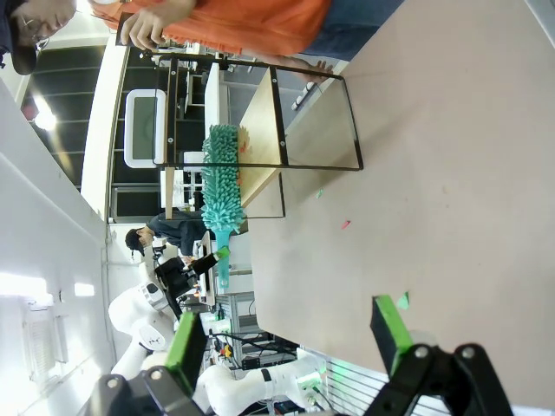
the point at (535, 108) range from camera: 23.3 centimetres
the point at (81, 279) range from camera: 362.5 centimetres
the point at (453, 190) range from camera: 35.9 centimetres
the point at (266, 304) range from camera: 109.7 centimetres
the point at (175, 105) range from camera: 43.8 centimetres
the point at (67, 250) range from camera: 317.9 centimetres
